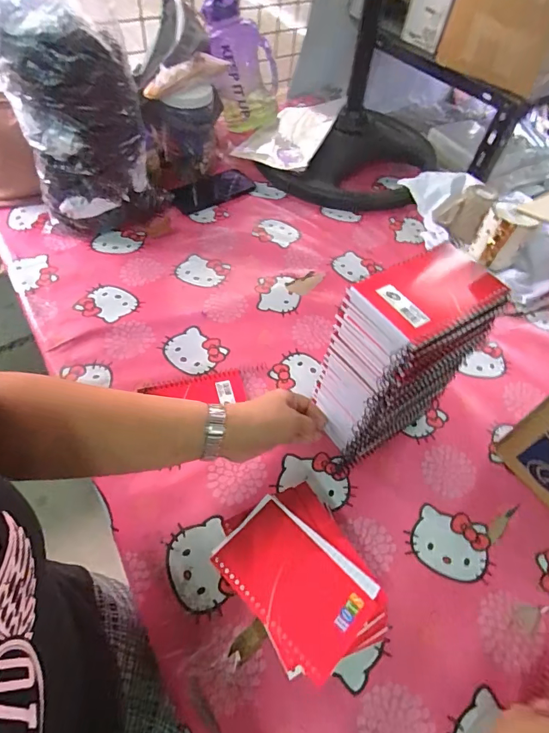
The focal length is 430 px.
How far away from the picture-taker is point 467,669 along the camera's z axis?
0.41 m

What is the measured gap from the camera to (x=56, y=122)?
0.58m

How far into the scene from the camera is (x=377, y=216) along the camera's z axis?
815 millimetres

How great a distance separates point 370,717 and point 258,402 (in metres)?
0.29

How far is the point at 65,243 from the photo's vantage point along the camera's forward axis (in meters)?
0.71

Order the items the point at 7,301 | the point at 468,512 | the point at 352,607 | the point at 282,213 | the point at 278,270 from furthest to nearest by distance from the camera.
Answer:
1. the point at 7,301
2. the point at 282,213
3. the point at 278,270
4. the point at 468,512
5. the point at 352,607

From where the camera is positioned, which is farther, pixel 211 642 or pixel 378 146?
pixel 378 146

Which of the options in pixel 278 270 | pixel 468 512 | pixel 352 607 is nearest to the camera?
pixel 352 607

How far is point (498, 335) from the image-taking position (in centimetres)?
65.4

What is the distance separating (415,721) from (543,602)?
17.6 cm

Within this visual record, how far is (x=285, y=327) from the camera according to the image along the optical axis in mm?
641

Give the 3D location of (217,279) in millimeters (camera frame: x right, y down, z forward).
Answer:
(-93, -143, 694)

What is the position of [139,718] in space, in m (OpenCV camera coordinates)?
(-0.123, 0.319, 0.413)

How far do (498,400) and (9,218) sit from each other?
32.89 inches

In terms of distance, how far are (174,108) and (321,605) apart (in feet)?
2.59

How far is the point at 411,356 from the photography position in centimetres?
36.1

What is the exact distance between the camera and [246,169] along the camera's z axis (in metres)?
0.87

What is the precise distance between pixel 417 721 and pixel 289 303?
0.50 meters

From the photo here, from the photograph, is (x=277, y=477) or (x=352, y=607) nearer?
(x=352, y=607)

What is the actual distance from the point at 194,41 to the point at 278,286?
47.4 centimetres

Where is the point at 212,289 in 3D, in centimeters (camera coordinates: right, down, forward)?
(-9.8, -12.4, 68.3)

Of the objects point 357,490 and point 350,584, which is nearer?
point 350,584

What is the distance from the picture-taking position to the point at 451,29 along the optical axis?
0.85 m
